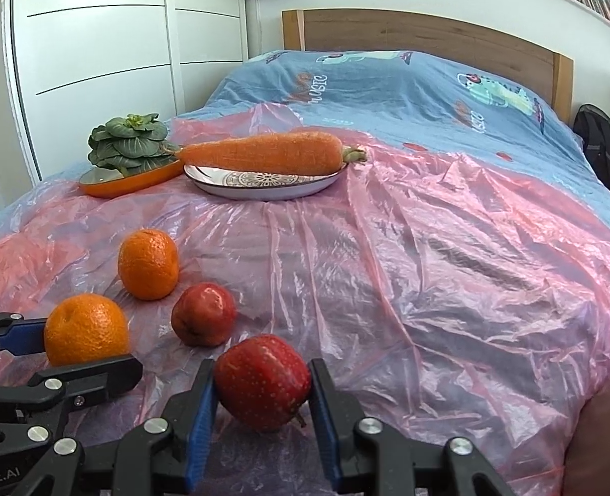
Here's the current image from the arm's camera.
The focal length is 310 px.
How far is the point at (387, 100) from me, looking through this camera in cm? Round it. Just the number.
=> 85
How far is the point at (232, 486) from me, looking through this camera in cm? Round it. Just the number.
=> 9
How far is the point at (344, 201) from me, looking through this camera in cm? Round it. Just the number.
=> 27
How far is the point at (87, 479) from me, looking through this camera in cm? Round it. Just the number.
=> 5
